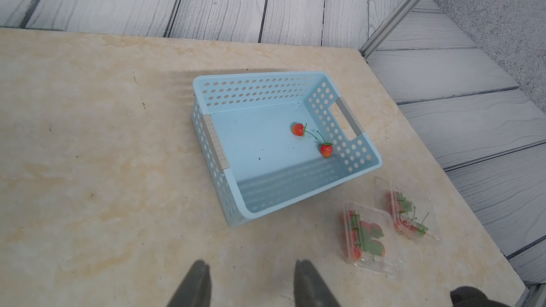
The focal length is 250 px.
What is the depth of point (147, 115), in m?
0.393
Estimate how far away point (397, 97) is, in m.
0.766
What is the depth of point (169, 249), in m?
0.311
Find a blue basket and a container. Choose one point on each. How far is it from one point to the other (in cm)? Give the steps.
Blue basket: at (270, 169), depth ~ 42.6 cm
Container: at (368, 226), depth ~ 41.6 cm
Gap across the image ~ 18.5 cm
Depth gap = 42.6 - 41.6 = 1.0 cm
Distance = sqrt(gap across the image**2 + depth gap**2) = sqrt(18.5**2 + 1.0**2) = 18.5 cm
